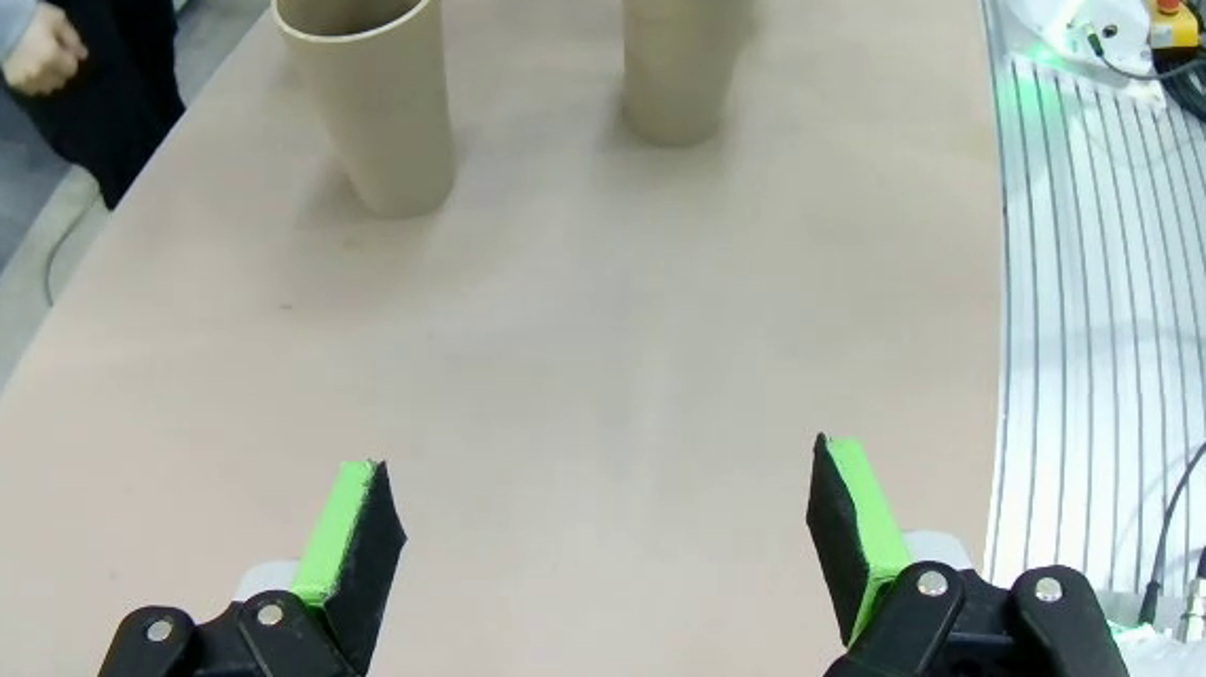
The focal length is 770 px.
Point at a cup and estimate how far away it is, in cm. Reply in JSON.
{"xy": [356, 7], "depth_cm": 42.4}
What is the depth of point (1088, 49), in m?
0.731
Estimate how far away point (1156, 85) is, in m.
0.732
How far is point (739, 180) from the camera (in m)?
0.491
